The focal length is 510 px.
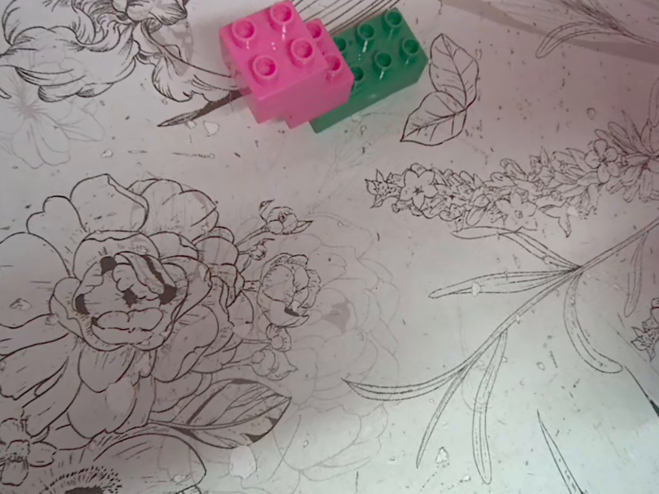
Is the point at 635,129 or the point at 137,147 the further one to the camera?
the point at 635,129

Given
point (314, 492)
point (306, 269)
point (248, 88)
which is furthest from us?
point (306, 269)

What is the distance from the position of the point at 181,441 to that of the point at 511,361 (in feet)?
0.499

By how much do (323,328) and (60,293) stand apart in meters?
0.112

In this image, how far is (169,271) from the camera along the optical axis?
0.758 ft

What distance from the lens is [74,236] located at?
231mm

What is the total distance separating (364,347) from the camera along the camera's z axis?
0.231m

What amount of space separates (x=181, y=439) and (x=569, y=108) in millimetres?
251

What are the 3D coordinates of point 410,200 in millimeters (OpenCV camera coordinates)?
(41, -22, 251)

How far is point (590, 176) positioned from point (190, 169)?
206 millimetres

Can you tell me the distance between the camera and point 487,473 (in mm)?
224

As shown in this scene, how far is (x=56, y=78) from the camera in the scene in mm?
247

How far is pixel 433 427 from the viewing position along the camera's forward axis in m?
0.226

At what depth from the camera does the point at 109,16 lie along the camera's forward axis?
10.11 inches

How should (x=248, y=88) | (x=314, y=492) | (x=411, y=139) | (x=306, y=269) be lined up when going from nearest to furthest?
(x=248, y=88), (x=314, y=492), (x=306, y=269), (x=411, y=139)

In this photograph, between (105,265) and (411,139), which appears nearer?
(105,265)

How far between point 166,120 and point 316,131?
0.233 feet

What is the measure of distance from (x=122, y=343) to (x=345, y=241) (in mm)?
105

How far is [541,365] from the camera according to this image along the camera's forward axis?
238 millimetres

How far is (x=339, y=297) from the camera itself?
23.6 cm

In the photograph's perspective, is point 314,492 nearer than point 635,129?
Yes

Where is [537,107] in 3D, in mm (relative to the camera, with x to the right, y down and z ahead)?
(114, -72, 271)

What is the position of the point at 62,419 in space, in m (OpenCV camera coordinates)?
(-0.107, 0.066, 0.213)
